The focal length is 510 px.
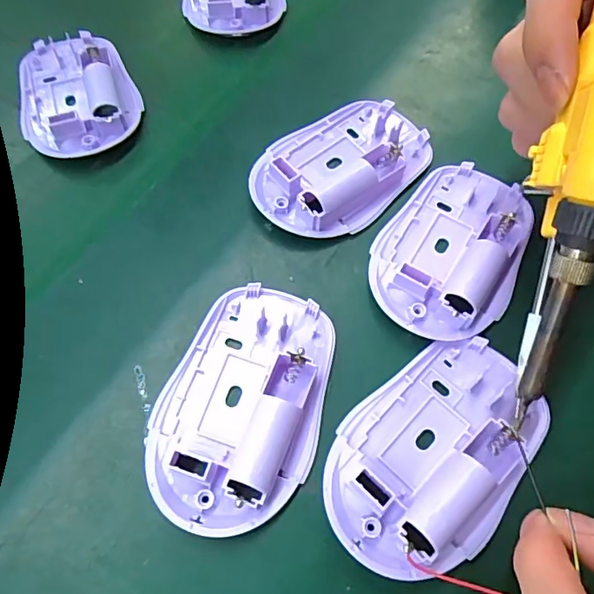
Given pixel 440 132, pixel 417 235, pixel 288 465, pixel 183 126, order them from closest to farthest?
pixel 288 465 → pixel 417 235 → pixel 183 126 → pixel 440 132

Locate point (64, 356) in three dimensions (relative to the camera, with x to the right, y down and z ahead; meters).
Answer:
(-0.096, 0.024, 0.209)

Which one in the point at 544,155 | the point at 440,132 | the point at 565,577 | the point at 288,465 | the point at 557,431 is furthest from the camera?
the point at 440,132

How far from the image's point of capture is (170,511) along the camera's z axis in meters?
0.178

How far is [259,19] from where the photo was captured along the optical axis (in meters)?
0.302

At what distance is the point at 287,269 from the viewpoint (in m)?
0.230

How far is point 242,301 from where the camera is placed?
0.718 ft

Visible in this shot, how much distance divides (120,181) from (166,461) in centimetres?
14.4

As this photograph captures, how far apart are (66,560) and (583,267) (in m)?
0.197

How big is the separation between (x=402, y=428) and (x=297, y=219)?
0.341 ft

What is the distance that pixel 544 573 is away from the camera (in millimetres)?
139

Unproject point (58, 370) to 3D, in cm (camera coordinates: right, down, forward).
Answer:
(-9.7, 3.0, 20.7)

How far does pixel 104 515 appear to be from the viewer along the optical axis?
0.604 feet

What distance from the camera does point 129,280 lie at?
225mm

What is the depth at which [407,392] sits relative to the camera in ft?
0.671

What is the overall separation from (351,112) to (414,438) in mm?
167

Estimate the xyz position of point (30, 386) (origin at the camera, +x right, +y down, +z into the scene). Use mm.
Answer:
(-107, 36, 204)

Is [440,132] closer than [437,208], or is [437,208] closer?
[437,208]

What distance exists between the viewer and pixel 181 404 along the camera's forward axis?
199 mm

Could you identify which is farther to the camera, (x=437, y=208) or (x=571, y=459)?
(x=437, y=208)

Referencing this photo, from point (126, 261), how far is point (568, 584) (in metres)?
0.198

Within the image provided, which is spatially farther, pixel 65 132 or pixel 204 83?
pixel 204 83

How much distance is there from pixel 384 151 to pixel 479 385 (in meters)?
0.117
